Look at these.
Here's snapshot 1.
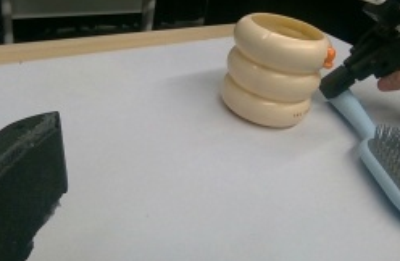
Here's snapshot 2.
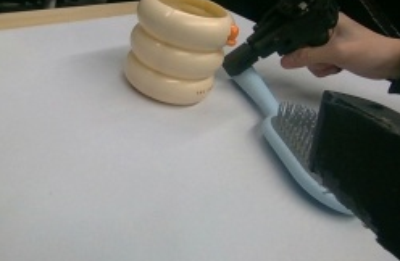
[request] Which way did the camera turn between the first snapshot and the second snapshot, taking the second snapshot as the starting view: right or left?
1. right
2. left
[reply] 2
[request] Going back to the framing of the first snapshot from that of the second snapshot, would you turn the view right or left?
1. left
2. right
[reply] 1
